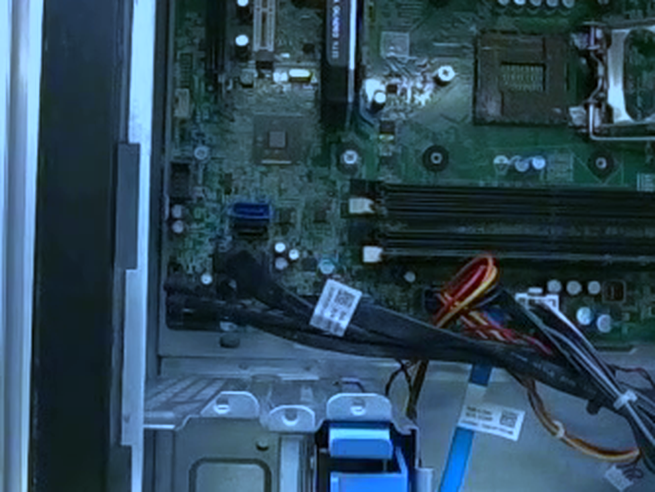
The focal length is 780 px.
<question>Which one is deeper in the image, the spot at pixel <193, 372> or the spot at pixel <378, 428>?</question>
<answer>the spot at pixel <193, 372></answer>
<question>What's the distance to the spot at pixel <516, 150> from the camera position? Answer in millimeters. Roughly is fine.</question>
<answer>356 mm</answer>
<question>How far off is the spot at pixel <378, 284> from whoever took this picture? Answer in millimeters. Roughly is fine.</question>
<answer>348 mm</answer>
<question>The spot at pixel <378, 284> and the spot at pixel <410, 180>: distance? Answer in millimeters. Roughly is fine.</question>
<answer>49 mm</answer>
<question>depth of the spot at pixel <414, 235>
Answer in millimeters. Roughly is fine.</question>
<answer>342 mm</answer>
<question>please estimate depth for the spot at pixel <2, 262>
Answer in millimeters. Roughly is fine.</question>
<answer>364 mm</answer>
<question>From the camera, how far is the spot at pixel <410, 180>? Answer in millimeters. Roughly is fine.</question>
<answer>354 mm</answer>
